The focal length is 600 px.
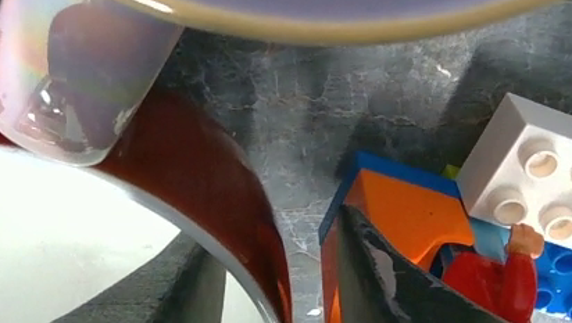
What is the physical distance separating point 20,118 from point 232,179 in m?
0.057

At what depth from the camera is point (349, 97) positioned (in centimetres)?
18.1

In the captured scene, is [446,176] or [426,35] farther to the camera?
[446,176]

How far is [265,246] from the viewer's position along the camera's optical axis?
5.09 inches

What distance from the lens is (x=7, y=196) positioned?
176 mm

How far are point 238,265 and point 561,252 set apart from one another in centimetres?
11.4

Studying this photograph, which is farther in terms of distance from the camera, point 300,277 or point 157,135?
point 300,277

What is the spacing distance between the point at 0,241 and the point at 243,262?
103mm

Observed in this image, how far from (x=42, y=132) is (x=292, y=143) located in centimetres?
11.5

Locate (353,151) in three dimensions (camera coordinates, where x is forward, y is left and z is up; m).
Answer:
(0.191, -0.021, 0.003)

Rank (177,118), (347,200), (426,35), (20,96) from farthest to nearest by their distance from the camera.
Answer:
(347,200) → (177,118) → (20,96) → (426,35)

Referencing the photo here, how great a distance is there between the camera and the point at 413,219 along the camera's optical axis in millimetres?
163

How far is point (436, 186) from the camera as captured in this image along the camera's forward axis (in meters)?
0.176

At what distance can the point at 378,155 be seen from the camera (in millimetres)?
191

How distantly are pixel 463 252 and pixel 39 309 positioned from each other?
128mm

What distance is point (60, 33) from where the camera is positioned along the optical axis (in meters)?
0.069

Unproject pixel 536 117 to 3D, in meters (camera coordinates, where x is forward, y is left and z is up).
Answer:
(0.160, -0.067, 0.012)

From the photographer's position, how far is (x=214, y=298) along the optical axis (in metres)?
0.133

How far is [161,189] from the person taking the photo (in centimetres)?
10.6

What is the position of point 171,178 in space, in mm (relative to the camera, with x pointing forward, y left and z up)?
(111, 21, -3)

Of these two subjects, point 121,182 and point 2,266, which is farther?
point 2,266

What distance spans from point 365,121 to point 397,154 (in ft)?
0.052

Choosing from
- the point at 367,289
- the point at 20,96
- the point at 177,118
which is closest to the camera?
the point at 20,96
